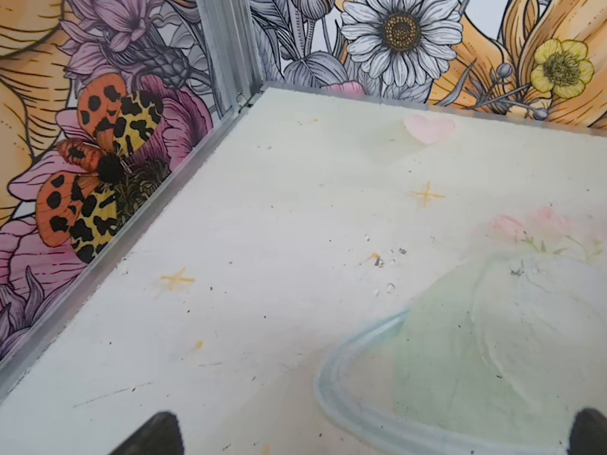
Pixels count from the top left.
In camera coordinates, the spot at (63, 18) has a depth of 0.32 meters.
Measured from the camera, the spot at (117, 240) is 0.40 meters away.
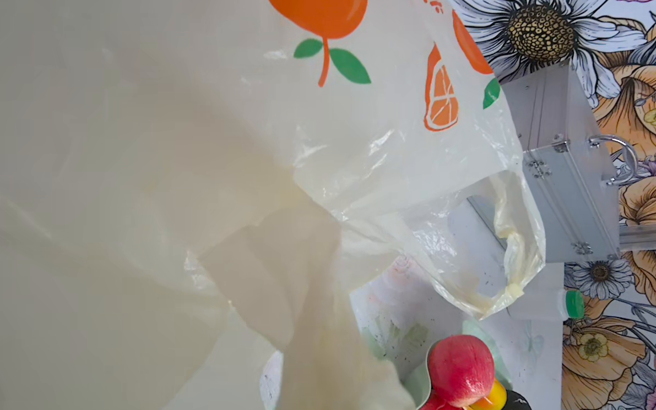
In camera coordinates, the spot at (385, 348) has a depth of 0.40 meters.
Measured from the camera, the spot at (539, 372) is 0.67 meters away.
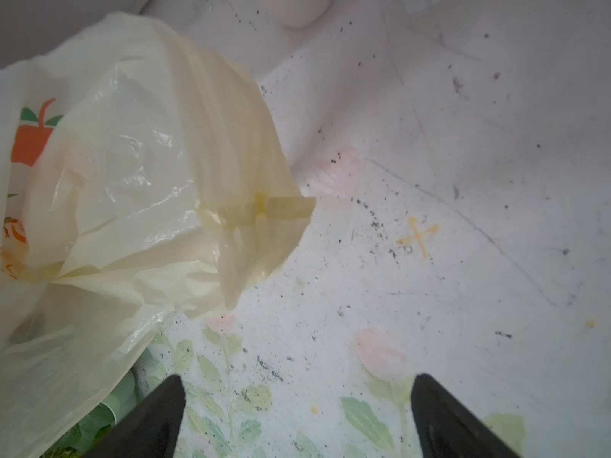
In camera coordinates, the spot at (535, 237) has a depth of 0.14 meters.
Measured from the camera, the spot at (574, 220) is 0.14 meters away.
